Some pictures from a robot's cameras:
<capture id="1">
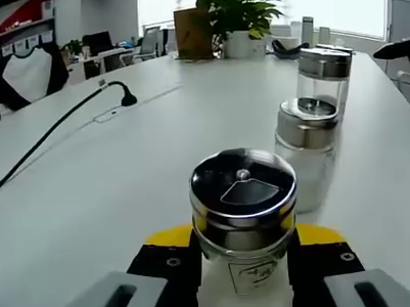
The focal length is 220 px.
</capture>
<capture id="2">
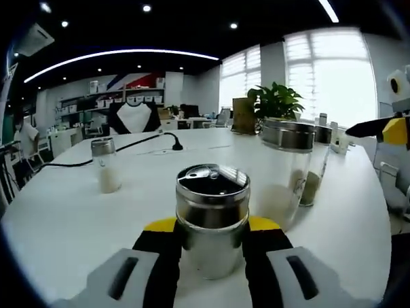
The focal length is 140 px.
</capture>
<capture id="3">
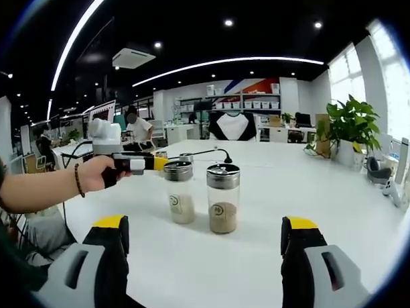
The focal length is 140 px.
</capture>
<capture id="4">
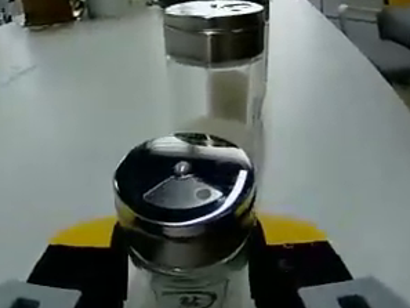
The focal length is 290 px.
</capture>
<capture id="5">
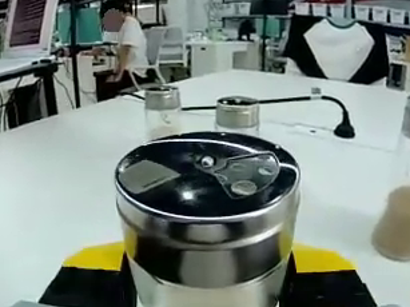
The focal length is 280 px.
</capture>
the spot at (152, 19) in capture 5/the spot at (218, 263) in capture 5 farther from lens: the spot at (152, 19) in capture 5
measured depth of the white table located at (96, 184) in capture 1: 8.9 inches
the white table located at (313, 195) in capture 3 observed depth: 11.6 inches
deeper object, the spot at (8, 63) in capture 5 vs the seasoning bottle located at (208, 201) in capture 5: the spot at (8, 63) in capture 5
